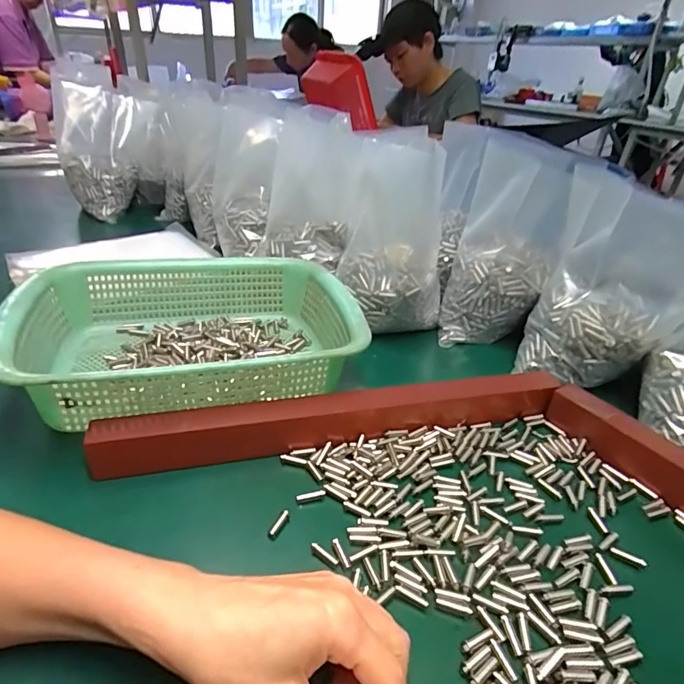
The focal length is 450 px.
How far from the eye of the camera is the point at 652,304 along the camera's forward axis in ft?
1.446

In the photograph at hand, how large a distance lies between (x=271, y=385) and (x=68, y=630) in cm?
20.7

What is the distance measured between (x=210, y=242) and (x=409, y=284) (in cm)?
39.7

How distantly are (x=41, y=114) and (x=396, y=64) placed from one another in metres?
1.082

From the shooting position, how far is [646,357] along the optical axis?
42.3 cm

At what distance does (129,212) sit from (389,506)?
807 mm

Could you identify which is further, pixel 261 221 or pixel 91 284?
pixel 261 221

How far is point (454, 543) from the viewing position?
1.009ft

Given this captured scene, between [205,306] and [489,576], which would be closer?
[489,576]

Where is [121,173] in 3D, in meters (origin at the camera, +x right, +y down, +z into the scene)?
(-0.407, -0.312, 0.837)

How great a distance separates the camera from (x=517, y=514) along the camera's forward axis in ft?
1.093

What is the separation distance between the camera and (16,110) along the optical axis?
142.6 centimetres

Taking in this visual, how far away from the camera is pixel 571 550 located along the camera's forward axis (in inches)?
12.05

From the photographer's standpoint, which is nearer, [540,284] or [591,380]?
[591,380]

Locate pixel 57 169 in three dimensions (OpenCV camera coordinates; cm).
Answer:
(-69.9, -42.4, 111.4)

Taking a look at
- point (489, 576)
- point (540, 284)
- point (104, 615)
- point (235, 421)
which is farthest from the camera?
point (540, 284)

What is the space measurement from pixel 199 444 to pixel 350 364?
211 mm

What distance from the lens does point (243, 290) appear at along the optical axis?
534 mm

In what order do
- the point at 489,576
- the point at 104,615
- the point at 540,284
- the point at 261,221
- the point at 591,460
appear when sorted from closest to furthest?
the point at 104,615 → the point at 489,576 → the point at 591,460 → the point at 540,284 → the point at 261,221

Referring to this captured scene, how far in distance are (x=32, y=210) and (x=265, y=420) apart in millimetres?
953

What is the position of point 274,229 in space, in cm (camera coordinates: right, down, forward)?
(-8.8, -14.7, 59.4)

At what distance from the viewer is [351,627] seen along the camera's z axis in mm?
198

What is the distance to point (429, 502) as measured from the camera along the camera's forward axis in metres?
0.334
